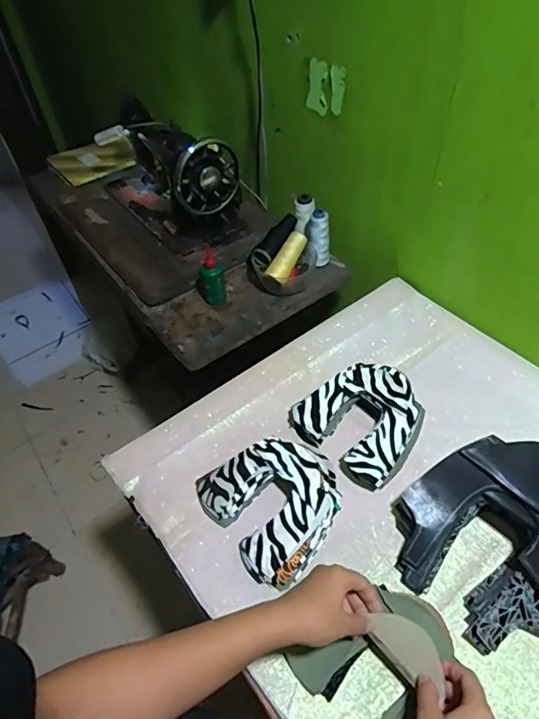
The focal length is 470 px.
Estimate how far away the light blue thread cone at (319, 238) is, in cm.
91.8
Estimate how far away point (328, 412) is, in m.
0.642
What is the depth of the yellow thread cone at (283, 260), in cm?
89.8
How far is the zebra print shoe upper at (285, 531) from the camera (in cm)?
61.1
